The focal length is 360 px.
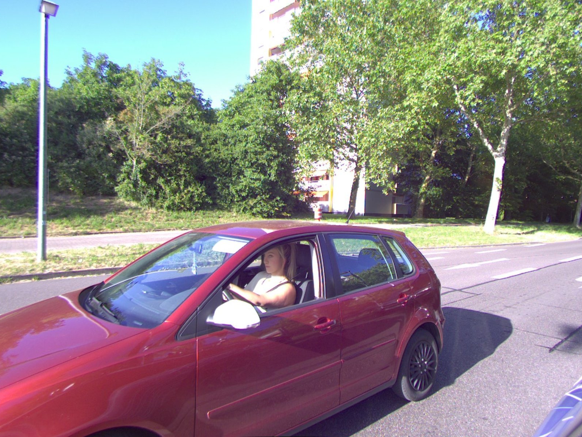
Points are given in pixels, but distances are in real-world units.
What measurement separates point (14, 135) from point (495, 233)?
88.2 ft

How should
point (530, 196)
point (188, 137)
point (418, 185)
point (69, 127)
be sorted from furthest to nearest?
point (530, 196) > point (418, 185) > point (188, 137) > point (69, 127)

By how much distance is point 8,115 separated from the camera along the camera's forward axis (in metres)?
20.2

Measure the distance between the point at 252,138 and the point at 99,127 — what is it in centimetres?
876

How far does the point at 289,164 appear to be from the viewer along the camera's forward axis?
24.1 meters

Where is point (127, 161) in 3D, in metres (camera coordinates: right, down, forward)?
(-8.69, -2.91, 19.10)

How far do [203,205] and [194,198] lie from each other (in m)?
0.83

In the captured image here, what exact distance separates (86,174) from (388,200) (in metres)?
38.5

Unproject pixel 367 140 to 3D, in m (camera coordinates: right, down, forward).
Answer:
(4.51, -4.41, 21.29)

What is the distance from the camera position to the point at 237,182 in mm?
21862

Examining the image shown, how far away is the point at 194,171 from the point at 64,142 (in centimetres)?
681

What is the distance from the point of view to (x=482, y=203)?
4060cm

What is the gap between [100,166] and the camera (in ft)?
62.7

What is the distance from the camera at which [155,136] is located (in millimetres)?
20826

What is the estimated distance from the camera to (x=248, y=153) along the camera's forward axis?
22.5 metres

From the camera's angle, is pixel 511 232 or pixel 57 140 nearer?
pixel 57 140

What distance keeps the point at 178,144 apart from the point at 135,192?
3.34m

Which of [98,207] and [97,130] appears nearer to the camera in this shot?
[98,207]

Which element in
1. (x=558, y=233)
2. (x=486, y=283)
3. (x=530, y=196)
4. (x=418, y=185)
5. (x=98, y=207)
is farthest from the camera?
(x=530, y=196)

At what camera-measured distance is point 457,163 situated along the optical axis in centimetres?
4033

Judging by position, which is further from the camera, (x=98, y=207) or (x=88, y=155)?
(x=88, y=155)

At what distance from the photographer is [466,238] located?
745 inches

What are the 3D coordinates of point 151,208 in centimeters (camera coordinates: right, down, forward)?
(-738, -53, 1897)
